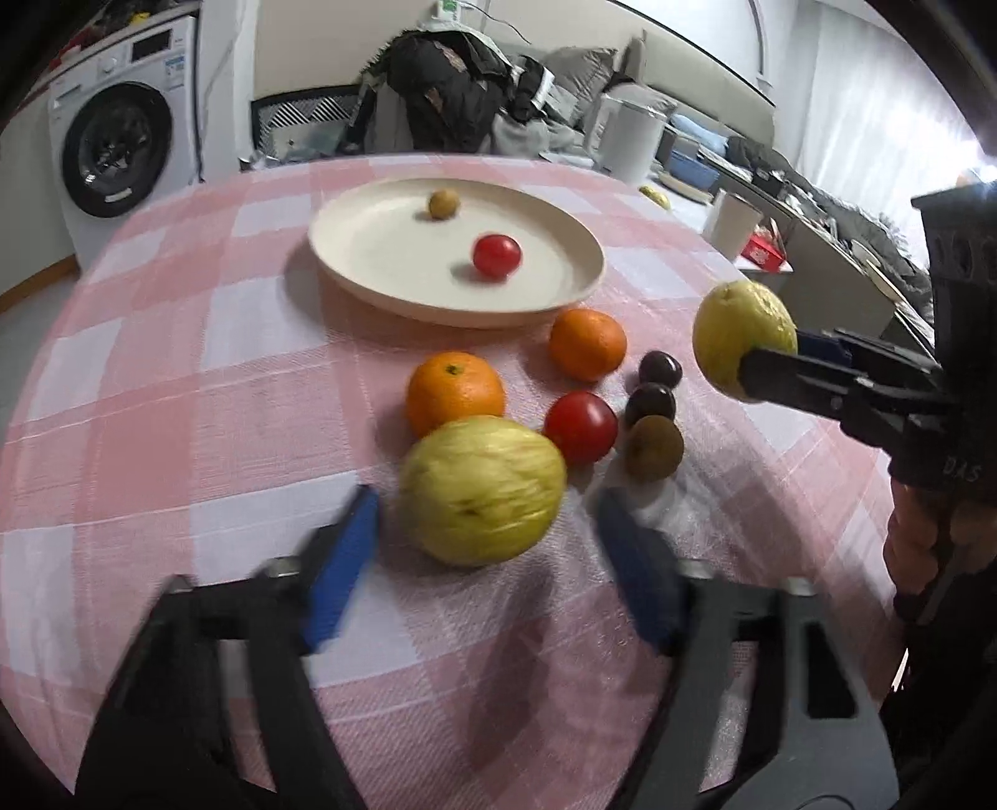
width of the yellow-green fruit @ (483,485): 4.8 cm
the yellow-green fruit @ (483,485)/the tomato @ (579,423) farther from lens: the tomato
the tomato @ (579,423) distance from the yellow-green fruit @ (483,485): 5.9 cm
the small tan round fruit @ (655,445) depth estimate: 14.8 cm
